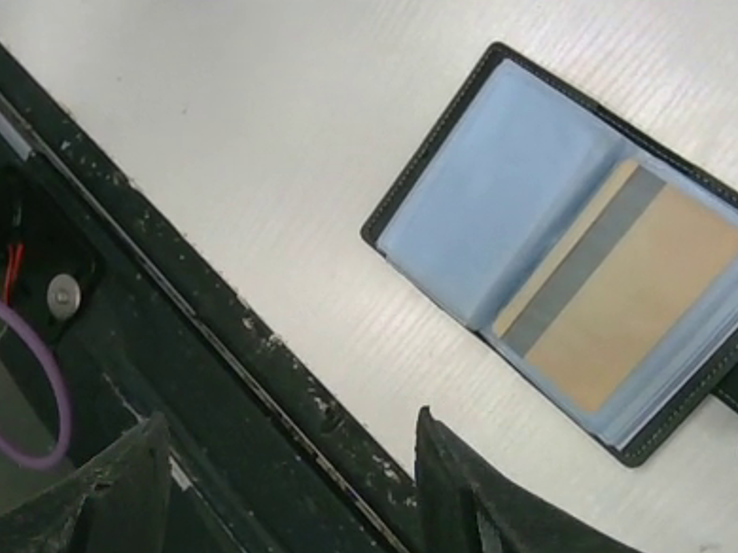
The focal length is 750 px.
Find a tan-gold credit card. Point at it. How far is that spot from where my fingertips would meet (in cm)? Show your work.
Where the fingertips would meet: at (290, 437), depth ≈ 14.9 cm
Tan-gold credit card: at (646, 249), depth ≈ 27.8 cm
Ahead = object depth − fingertip depth = 27.8 − 14.9 = 12.9 cm
Right of the fingertips ≈ 12.8 cm
Down from the fingertips ≈ -5.4 cm
Total distance = √(ahead² + right² + down²) = √(12.9² + 12.8² + (-5.4)²) = 19.0 cm
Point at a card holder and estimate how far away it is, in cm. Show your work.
Pixel: (604, 264)
Edge pixels: (532, 379), (675, 154)
Span in pixels = √((675 − 532)² + (379 − 154)²) = 267 px
Actual span ≈ 10.2 cm
Distance = focal length × actual span / span in pixels = 750 × 10.2 / 267 = 28.7 cm
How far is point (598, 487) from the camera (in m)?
0.295
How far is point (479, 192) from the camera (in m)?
0.315
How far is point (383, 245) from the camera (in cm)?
34.5
